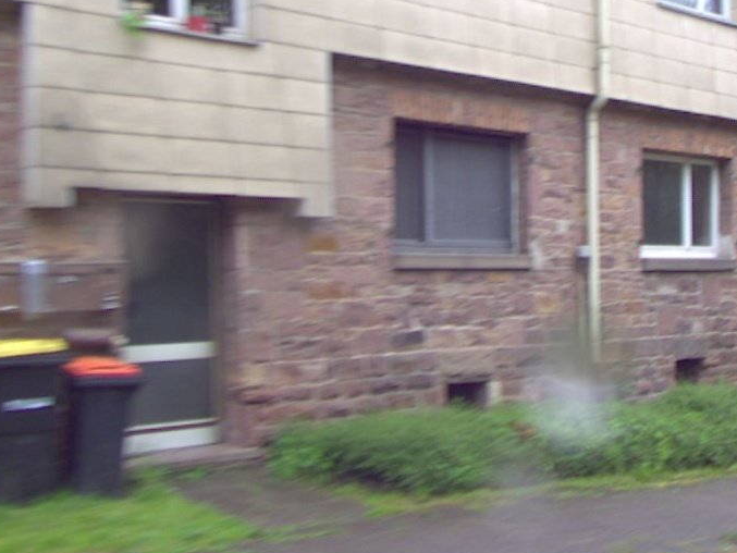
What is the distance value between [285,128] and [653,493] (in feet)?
13.2

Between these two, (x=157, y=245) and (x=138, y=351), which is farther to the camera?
(x=157, y=245)

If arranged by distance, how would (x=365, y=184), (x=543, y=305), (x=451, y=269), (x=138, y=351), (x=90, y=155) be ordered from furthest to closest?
(x=543, y=305)
(x=451, y=269)
(x=365, y=184)
(x=138, y=351)
(x=90, y=155)

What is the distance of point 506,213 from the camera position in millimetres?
10981

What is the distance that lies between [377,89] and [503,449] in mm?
3285

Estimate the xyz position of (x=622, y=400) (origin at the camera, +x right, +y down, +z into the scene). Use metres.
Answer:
(2.67, 1.25, 11.16)

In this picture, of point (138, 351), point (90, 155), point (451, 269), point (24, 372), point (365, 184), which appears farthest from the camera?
point (451, 269)

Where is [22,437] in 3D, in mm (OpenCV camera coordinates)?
(-2181, 985, 6935)

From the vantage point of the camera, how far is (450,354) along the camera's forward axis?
1006 cm

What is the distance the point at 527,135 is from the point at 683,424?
3.16 meters

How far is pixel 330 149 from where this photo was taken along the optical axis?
9201mm

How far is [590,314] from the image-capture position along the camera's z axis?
11330 millimetres

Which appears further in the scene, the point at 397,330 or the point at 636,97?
the point at 636,97

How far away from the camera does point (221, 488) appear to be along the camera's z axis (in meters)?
7.89

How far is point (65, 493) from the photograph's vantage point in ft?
23.9

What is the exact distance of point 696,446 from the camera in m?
9.78

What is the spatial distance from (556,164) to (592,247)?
0.92 meters

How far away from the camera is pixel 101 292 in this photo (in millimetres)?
7846

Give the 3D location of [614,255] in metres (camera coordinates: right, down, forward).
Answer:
(2.68, -0.22, 11.62)

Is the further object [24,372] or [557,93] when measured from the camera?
[557,93]

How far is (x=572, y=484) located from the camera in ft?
27.6

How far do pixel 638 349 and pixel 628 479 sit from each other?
325 centimetres

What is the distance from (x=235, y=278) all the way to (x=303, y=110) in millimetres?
1427
